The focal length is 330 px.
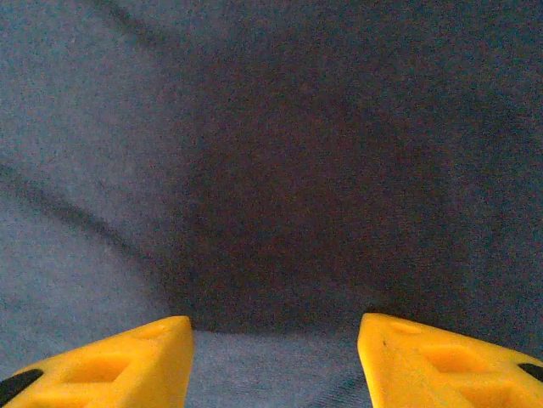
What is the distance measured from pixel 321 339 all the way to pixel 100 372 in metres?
0.06

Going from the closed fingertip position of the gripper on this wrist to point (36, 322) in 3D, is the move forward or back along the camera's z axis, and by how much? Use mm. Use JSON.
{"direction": "forward", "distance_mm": 21}

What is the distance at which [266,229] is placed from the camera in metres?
0.09

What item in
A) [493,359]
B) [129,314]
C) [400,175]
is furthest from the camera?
[129,314]

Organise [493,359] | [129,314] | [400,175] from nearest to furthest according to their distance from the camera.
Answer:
[493,359] → [400,175] → [129,314]

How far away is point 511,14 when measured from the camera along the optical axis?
0.242 ft

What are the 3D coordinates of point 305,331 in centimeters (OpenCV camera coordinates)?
(0.9, 3.8, 9.7)

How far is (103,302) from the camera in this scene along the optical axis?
10.7 centimetres

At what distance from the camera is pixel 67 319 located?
111 mm

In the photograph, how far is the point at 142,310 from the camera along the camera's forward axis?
0.10m

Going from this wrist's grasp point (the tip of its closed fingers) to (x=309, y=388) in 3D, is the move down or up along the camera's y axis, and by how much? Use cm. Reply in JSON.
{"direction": "down", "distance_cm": 2.1}

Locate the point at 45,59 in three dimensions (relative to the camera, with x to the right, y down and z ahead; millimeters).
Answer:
(-66, -42, 95)

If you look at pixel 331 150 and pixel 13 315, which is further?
pixel 13 315

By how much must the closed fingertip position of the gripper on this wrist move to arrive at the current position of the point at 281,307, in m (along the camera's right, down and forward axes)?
(0.001, -0.005, 0.004)

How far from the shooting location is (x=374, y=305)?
0.09 m

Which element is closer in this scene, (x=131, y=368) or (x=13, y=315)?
(x=131, y=368)

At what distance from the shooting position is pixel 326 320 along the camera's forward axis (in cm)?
9.5

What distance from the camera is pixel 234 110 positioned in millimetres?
88

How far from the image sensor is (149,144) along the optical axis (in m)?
0.09

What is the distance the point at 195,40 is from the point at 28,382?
0.08 meters

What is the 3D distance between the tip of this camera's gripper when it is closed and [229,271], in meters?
0.02

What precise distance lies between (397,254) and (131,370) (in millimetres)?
68

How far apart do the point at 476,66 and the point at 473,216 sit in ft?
0.12

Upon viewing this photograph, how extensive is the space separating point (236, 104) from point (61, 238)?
72 mm

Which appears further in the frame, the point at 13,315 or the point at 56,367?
the point at 13,315

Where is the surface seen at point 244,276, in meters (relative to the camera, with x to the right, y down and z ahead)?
(-0.009, 0.021, 0.097)

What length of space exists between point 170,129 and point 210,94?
0.01 m
